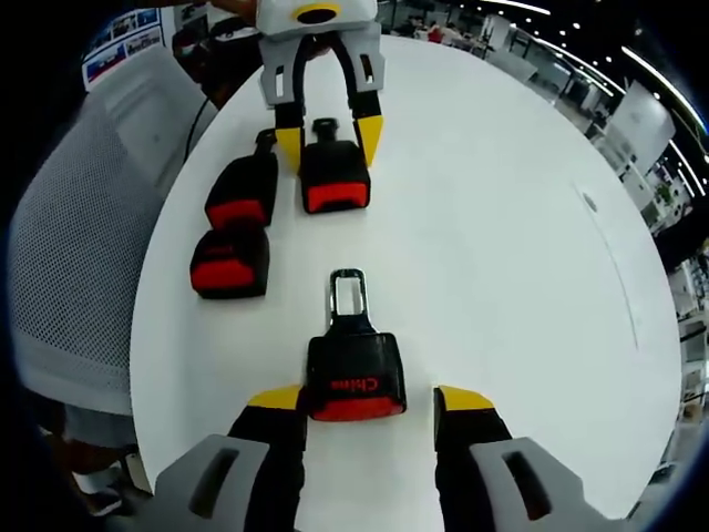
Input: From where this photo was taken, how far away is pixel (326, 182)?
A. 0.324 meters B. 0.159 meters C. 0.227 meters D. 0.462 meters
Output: B
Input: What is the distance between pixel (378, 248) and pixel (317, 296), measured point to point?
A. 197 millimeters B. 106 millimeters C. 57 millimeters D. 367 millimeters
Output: C
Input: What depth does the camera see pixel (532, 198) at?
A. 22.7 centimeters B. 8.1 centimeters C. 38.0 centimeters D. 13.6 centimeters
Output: A
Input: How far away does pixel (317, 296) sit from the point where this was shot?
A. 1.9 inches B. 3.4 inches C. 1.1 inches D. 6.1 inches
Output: D
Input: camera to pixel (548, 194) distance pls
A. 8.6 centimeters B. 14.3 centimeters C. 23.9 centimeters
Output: C
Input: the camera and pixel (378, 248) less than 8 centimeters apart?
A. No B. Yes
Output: A
